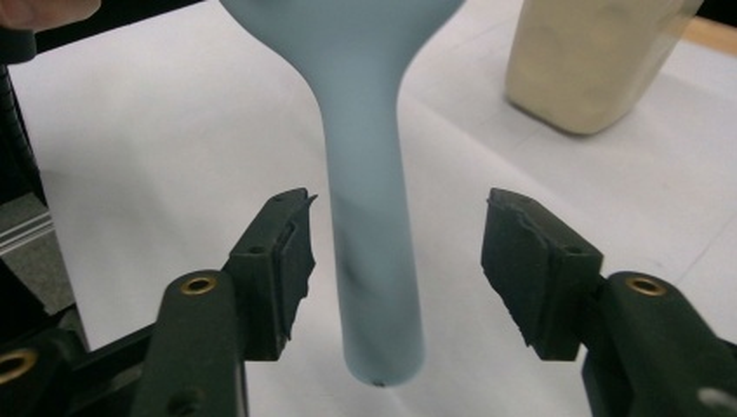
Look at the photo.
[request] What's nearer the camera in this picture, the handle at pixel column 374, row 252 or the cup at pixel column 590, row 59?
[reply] handle
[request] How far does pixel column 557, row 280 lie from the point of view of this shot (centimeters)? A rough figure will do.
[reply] 8
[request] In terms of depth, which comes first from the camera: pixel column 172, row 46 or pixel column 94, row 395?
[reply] pixel column 94, row 395
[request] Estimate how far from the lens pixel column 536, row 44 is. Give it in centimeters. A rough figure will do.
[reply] 24
